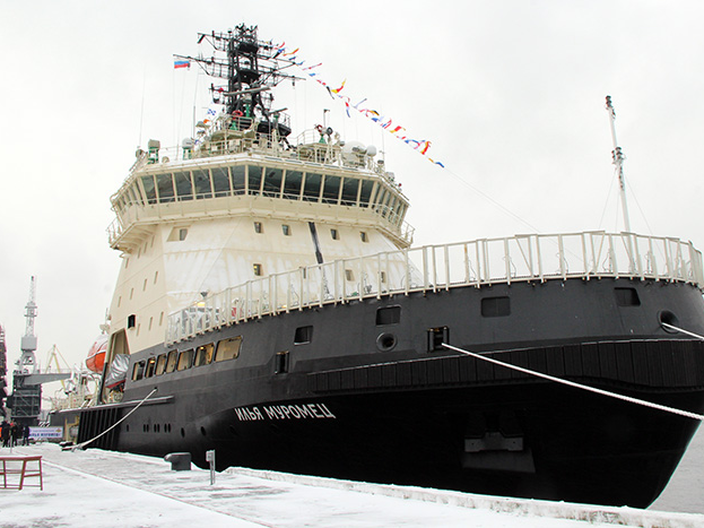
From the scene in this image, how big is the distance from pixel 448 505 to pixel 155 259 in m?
16.9

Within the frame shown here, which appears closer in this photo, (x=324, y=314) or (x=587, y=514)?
(x=587, y=514)

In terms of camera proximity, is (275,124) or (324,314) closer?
(324,314)

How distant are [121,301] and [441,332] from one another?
17.3 m

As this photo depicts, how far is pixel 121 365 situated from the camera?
80.6 ft

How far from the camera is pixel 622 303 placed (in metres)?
11.5

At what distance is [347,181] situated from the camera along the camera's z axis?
22.7m

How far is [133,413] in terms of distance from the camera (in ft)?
71.3

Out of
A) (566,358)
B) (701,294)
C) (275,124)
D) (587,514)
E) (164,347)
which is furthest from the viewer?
(275,124)

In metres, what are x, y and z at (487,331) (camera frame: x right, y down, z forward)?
(2.34, 1.17, 11.67)

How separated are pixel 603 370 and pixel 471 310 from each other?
2490mm

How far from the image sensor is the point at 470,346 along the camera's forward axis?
11713mm

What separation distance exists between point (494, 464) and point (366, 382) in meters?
2.59

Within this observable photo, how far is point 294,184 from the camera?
22.5 meters

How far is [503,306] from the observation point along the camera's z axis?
11.8 metres

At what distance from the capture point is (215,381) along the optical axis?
16.3m

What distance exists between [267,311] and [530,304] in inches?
238

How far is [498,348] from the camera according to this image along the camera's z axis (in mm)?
11462

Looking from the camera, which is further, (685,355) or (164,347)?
(164,347)

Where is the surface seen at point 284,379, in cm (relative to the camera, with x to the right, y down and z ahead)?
(-140, 237, 1398)

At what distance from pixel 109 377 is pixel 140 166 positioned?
820 cm

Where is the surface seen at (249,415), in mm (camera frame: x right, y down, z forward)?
(-2241, 3301, 14819)

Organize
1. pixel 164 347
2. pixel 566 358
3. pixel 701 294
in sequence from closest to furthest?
pixel 566 358 → pixel 701 294 → pixel 164 347
